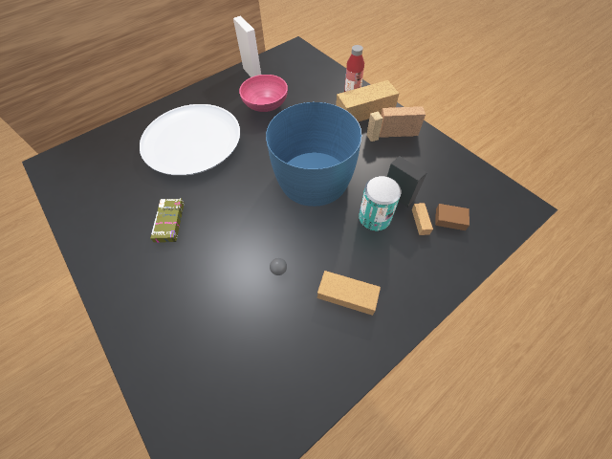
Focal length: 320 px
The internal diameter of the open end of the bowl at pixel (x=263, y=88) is 5 inches.
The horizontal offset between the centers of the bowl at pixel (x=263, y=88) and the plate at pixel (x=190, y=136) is 10 inches.
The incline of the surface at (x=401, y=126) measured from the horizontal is 90 deg.
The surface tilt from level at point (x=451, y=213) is 0 deg.
